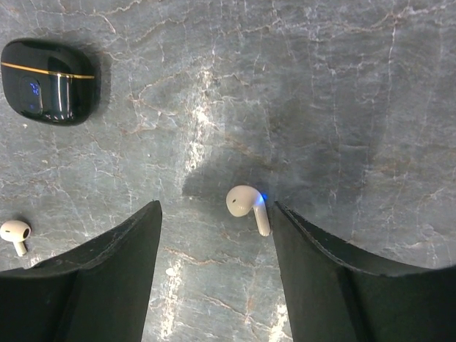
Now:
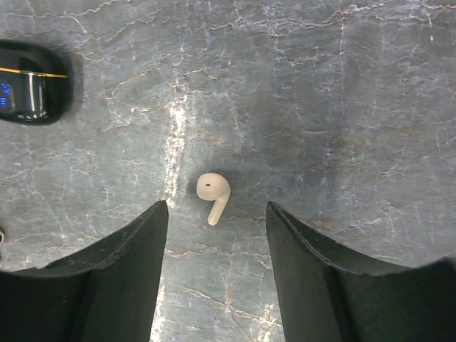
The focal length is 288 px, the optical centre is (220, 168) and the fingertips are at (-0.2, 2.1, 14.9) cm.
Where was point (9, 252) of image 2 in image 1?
[36, 245]
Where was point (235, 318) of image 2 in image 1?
[255, 330]
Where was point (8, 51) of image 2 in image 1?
[38, 50]
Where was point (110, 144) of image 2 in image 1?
[135, 147]
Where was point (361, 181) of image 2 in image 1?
[402, 202]
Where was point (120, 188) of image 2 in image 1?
[143, 191]
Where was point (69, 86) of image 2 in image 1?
[96, 86]
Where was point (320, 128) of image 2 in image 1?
[360, 143]
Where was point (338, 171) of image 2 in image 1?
[376, 190]
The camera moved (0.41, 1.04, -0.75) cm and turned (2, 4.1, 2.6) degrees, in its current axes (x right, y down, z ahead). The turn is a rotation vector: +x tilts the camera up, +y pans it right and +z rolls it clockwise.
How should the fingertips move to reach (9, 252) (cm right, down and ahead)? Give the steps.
Same point in image 1: (36, 245)
Lens distortion: small
With the camera's turn undone = (36, 245) rotated by (-2, -4.1, -2.6) degrees = (8, 269)
Parallax in y = 269 - 252 = 17 px
Pixels from centre = 269 - 168 = 101 px
Depth = (focal length · move down - pixels from centre · move ahead) / parallax = (288 · 1.04 - 101 · (-0.75)) / 17 = (299.52 - (-75.75)) / 17 = 375.27 / 17 = 22.1 cm
Right of the camera ≈ -16.4 cm
Down from the camera ≈ 6.5 cm
Offset = (right, down, depth) - fingertips = (-16.4, 6.5, 22.1) - (-0.2, 2.1, 14.9) = (-16.2, 4.4, 7.2) cm
If I closed now, would that point be between the fingertips? no
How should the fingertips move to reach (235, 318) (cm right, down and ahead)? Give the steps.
Same point in image 1: (255, 330)
Lens distortion: small
With the camera's turn undone = (255, 330) rotated by (-2, -4.1, -2.6) degrees = (242, 341)
Parallax in y = 341 - 318 = 23 px
Pixels from centre = 341 - 168 = 173 px
Depth = (focal length · move down - pixels from centre · move ahead) / parallax = (288 · 1.04 - 173 · (-0.75)) / 23 = (299.52 - (-129.75)) / 23 = 429.27 / 23 = 18.7 cm
Right of the camera = (x - centre x) · depth / focal length = (235 - 220) · 18.7 / 288 = 1.0 cm
Down from the camera = (y - centre y) · depth / focal length = (318 - 168) · 18.7 / 288 = 9.7 cm
Offset = (right, down, depth) - fingertips = (1.0, 9.7, 18.7) - (-0.2, 2.1, 14.9) = (1.2, 7.6, 3.8) cm
If I closed now, would that point be between the fingertips? no
